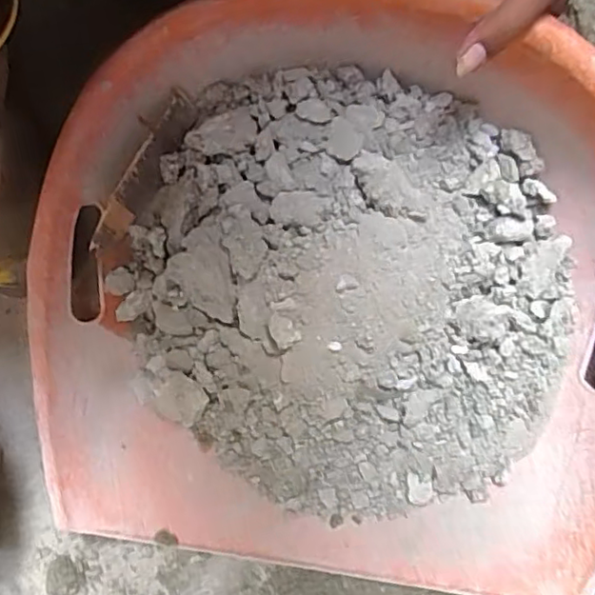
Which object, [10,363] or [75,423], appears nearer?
[75,423]

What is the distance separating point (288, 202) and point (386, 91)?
0.373ft

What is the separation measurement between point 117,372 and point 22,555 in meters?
0.152

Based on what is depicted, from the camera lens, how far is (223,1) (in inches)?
15.76

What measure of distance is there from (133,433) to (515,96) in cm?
36.7

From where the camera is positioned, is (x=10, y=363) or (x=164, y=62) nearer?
(x=164, y=62)

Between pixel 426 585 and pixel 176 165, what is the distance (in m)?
0.355

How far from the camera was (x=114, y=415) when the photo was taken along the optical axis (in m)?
0.443

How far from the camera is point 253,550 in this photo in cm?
43.2

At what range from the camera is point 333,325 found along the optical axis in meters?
0.430

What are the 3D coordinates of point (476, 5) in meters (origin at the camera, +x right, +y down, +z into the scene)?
(0.109, -0.184, 0.394)

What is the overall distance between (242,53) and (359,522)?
36.0cm

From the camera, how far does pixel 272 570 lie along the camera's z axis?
441 millimetres

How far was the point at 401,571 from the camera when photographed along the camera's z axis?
438mm

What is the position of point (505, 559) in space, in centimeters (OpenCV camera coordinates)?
(14.0, 18.1, 44.1)

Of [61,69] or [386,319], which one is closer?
[386,319]

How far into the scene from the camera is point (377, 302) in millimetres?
434

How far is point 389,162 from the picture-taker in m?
0.459

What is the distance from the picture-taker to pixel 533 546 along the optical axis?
1.461ft

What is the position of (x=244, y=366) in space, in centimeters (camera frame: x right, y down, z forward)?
(-4.1, 5.0, 43.6)

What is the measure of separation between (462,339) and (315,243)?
0.419 feet
